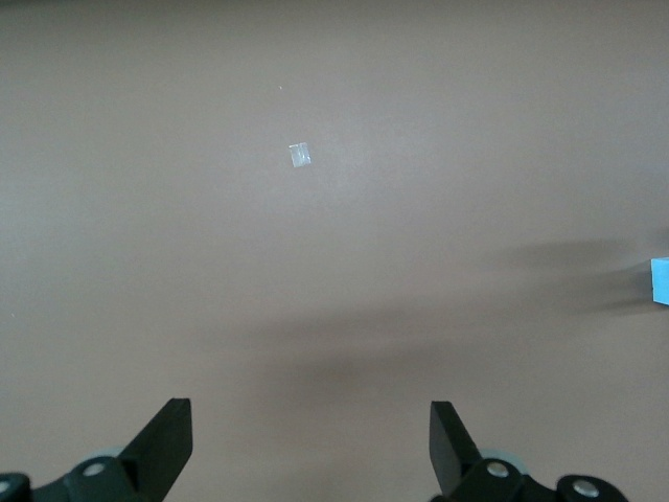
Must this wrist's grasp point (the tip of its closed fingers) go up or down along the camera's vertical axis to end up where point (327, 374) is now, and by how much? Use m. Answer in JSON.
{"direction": "down", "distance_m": 0.108}

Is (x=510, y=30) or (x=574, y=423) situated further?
(x=574, y=423)

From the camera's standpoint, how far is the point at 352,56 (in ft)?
1.755

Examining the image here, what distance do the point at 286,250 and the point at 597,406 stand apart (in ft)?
1.613

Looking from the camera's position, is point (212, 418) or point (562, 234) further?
point (212, 418)

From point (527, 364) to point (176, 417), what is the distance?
0.546 m

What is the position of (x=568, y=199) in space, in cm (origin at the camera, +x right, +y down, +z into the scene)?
(31.1, -7.6, 54.4)

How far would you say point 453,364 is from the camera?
570mm

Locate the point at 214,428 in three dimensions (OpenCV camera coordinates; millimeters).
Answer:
(-180, 253, 590)

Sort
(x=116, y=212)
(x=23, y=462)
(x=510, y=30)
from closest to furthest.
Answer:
1. (x=510, y=30)
2. (x=116, y=212)
3. (x=23, y=462)

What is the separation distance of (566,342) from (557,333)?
1.8 cm

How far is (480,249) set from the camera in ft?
1.817

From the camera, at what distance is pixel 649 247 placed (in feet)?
1.793

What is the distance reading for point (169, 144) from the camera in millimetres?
554

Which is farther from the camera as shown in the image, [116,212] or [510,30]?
[116,212]

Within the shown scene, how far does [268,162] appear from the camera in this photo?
21.73 inches

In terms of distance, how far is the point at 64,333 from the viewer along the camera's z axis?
584 mm

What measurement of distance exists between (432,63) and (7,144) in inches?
23.40

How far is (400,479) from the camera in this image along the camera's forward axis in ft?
1.929

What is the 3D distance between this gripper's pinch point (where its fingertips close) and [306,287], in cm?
40.4

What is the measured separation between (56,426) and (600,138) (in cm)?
87.3

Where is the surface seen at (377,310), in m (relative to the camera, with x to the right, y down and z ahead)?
(0.056, 0.076, 0.566)

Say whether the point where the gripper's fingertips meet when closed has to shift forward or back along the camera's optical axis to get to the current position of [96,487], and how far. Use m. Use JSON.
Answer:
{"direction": "back", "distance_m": 0.067}

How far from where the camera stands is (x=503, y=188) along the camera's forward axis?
0.545m

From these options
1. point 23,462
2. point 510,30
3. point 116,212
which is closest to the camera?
point 510,30

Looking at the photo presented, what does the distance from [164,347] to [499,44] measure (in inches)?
24.40

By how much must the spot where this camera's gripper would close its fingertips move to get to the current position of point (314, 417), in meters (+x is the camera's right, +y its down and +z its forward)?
(-0.024, 0.172, 0.420)
